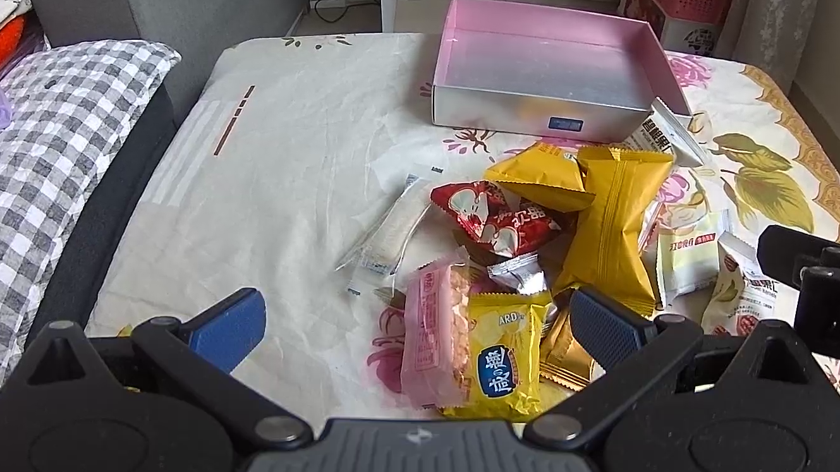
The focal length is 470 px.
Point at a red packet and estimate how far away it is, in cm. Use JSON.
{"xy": [493, 217], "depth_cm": 34.3}
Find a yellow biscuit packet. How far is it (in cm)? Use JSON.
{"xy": [506, 359], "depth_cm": 26.6}
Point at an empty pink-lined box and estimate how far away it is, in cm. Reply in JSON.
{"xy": [547, 68], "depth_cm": 51.2}
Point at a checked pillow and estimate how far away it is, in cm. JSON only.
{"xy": [23, 144], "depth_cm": 32.6}
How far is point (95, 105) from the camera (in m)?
0.392
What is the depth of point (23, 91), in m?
0.384
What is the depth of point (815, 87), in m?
0.846
